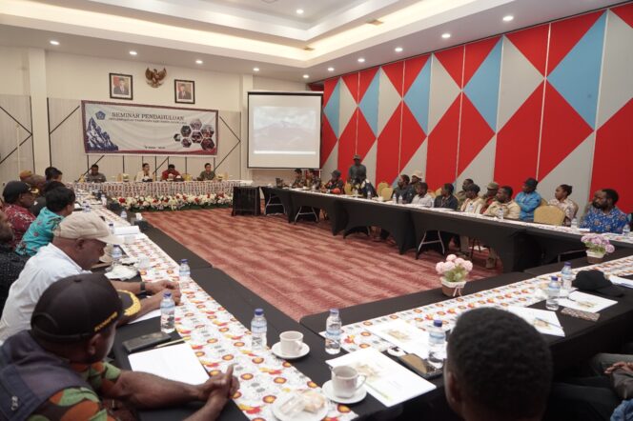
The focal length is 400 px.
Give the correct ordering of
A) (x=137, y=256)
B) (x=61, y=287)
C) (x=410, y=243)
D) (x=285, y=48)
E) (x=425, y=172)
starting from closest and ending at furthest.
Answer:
1. (x=61, y=287)
2. (x=137, y=256)
3. (x=410, y=243)
4. (x=425, y=172)
5. (x=285, y=48)

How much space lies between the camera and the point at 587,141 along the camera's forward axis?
6.09m

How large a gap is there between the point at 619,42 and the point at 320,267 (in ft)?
17.2

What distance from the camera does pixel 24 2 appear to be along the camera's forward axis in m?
7.38

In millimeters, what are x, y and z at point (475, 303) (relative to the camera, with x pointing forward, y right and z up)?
(2174, 858, -502)

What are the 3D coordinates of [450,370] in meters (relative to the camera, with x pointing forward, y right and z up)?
(0.82, 0.27, -0.33)

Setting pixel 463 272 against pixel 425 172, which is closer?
pixel 463 272

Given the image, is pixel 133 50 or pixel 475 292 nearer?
pixel 475 292

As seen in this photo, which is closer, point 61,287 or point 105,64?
point 61,287

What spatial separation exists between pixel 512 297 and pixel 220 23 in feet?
25.7

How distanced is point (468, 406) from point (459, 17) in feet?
22.6

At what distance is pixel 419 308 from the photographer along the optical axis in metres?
2.11

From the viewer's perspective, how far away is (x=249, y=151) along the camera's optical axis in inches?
451

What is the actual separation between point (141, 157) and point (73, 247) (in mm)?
9701

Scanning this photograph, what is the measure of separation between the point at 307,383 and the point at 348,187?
7079 mm

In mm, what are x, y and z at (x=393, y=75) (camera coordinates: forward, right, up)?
(9352, 1785, 3137)

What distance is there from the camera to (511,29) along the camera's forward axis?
683 centimetres

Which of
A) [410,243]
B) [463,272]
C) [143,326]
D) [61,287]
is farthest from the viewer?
[410,243]

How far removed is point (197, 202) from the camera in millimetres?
10008

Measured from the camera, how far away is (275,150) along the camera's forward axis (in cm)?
1143

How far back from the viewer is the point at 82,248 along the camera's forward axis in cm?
177

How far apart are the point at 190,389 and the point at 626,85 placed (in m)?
6.88

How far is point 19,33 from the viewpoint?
26.0ft
